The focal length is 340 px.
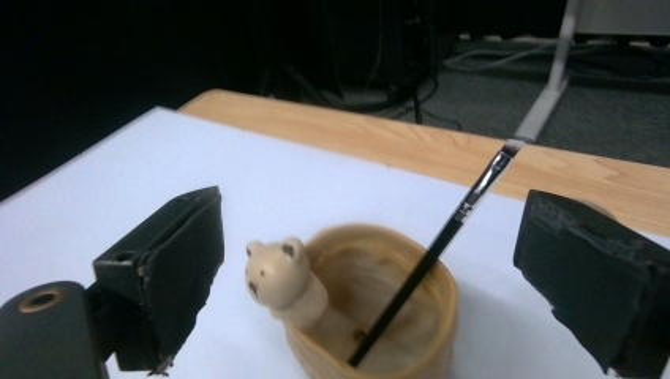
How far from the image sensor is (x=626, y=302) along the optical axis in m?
0.061

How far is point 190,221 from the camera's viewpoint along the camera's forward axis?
0.245 feet

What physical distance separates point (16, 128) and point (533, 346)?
3.293 ft

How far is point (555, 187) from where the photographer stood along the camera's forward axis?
11.36 inches

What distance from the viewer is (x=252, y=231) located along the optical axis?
0.291m

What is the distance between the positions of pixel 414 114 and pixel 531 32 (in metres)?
0.878

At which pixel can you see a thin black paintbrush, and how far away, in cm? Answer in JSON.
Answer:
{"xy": [443, 237], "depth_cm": 14.0}

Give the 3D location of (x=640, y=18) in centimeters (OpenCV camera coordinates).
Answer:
(105.4, -58.9, 117.8)

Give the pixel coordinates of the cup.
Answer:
[380,315]

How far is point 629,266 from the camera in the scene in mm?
60

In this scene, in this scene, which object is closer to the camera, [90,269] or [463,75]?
[90,269]

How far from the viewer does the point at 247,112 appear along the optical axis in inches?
19.59

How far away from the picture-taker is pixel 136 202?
0.354 metres

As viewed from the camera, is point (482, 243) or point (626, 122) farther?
point (626, 122)

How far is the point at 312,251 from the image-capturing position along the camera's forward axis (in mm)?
170

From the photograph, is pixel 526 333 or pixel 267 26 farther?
pixel 267 26

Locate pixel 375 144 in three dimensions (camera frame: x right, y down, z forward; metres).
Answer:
(0.046, -0.050, 0.384)

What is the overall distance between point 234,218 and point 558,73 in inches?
60.14

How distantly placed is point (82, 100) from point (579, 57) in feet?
6.435
